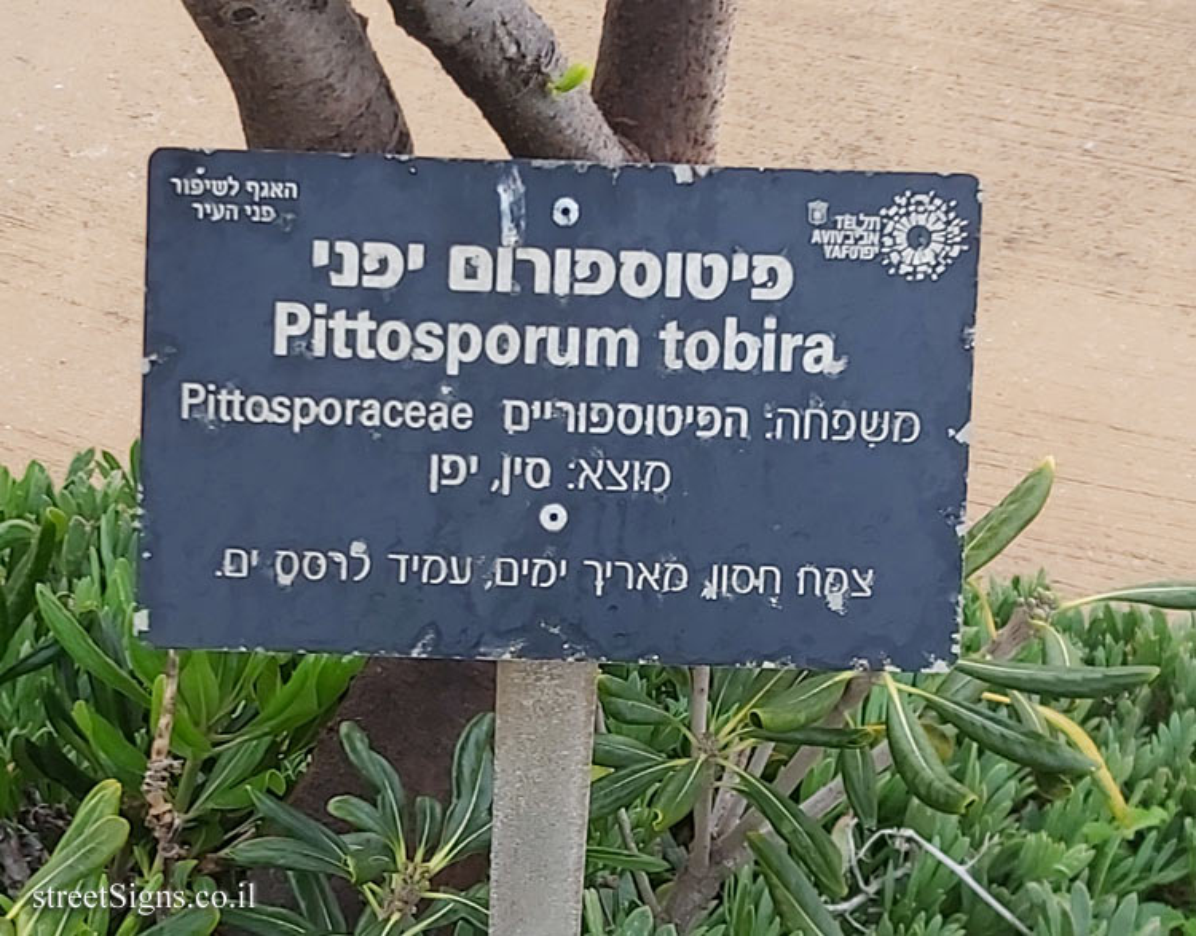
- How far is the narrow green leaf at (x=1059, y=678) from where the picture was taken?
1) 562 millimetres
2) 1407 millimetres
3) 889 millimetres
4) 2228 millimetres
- 3
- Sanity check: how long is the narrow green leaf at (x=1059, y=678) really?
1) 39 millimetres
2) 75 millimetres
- 2
